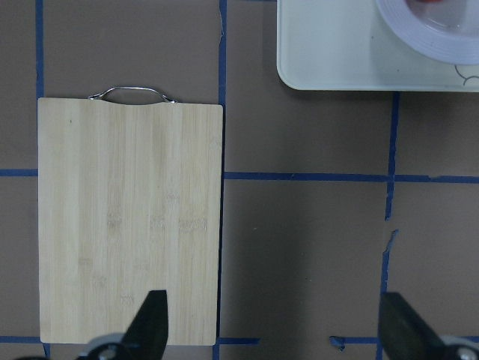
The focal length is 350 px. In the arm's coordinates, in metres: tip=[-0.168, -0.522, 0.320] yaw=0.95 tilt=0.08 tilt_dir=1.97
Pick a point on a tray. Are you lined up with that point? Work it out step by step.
Tray: pixel (329, 44)
Spot straight below the gripper: (242, 212)
Gap right in the picture ≈ 0.121 m
Gap up in the picture ≈ 0.226 m
Picture right, in the arm's axes = (cos(yaw), sin(yaw)) = (cos(0.95), sin(0.95)) = (0.582, 0.813)
Picture up, in the arm's axes = (-sin(yaw), cos(yaw)) = (-0.813, 0.582)
Move = gap right × picture right + gap up × picture up = 0.121 × (0.582, 0.813) + 0.226 × (-0.813, 0.582) = (-0.113, 0.230) m
Target = tip + move = (-0.168, -0.522) + (-0.113, 0.230) = (-0.281, -0.292) m
Length of the move = √((-0.113)² + 0.230²) = 0.256 m
Lined up (within 0.02 m)? 0.256 ≥ 0.02, so no
